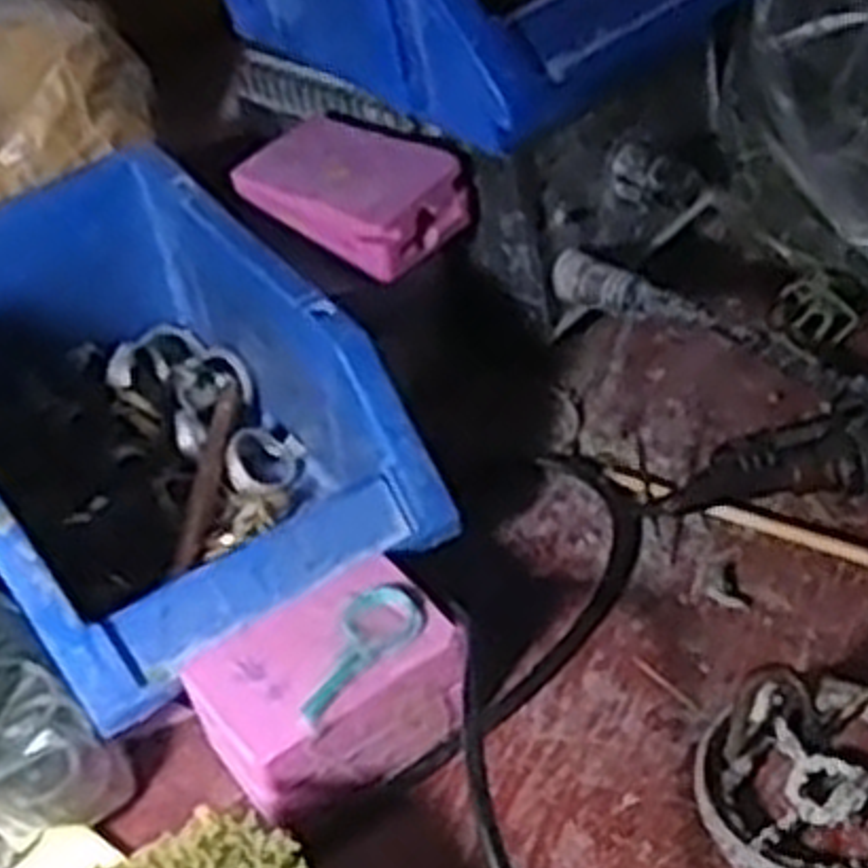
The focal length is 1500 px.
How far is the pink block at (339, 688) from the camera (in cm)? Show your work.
Edge pixels: (215, 756), (455, 624)
Actual size ~ 7.9 cm
Apparent size = sqrt((455 - 215)**2 + (756 - 624)**2) = 274 px
Distance = focal length * actual size / apparent size = 1500 * 7.9 / 274 = 43.2 cm
